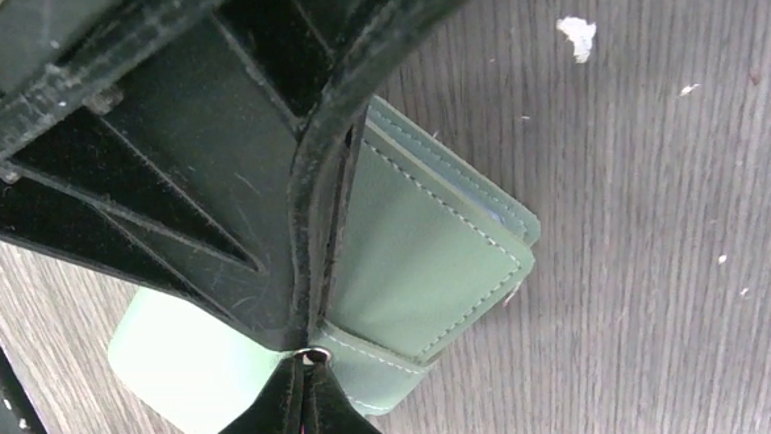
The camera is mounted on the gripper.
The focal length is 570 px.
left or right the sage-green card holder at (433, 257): right
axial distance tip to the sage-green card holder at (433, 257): 0.6 cm
